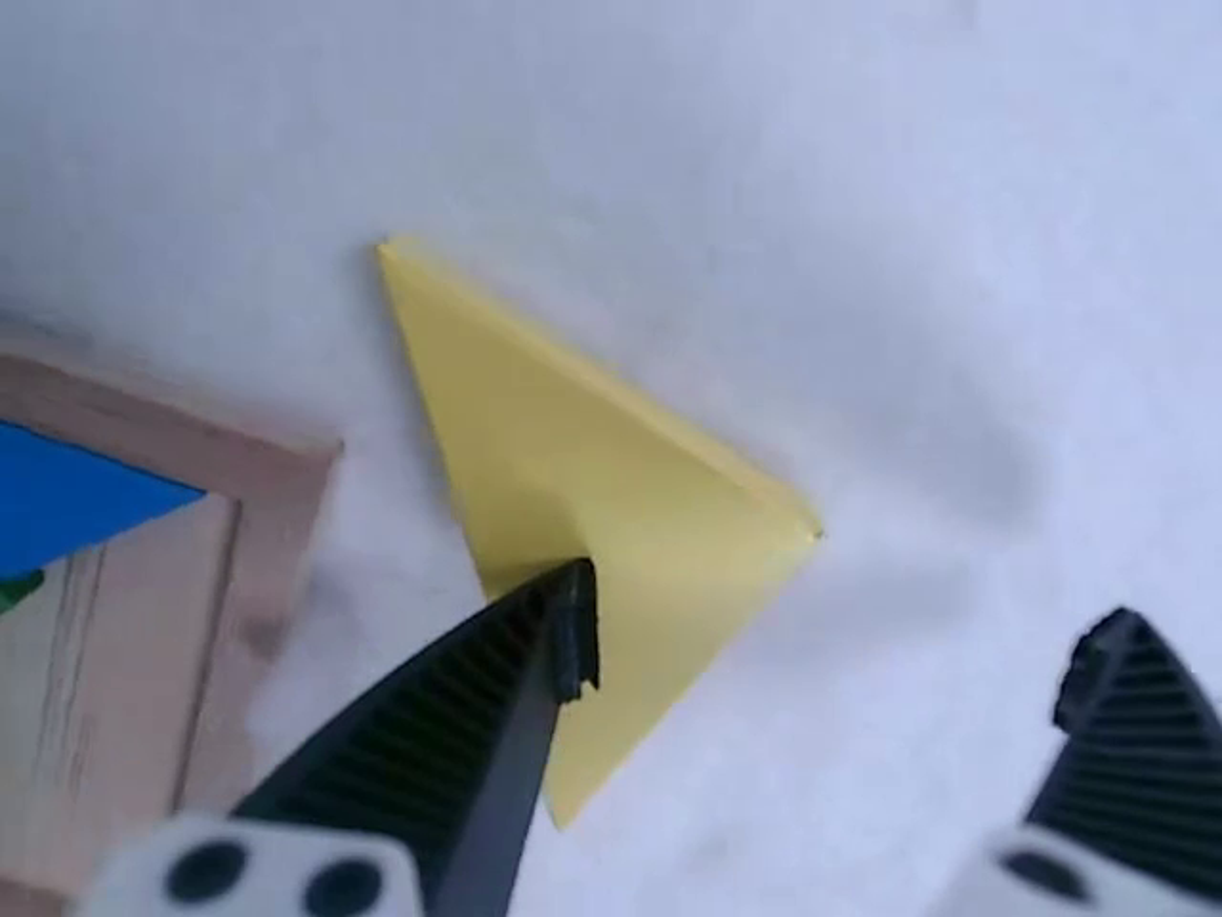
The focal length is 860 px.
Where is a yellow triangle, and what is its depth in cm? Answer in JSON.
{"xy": [566, 467], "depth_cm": 11.0}
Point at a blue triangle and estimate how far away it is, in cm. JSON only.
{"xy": [69, 497], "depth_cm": 11.0}
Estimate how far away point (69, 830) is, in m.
0.144
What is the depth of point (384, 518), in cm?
11.9
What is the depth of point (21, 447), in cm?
10.7
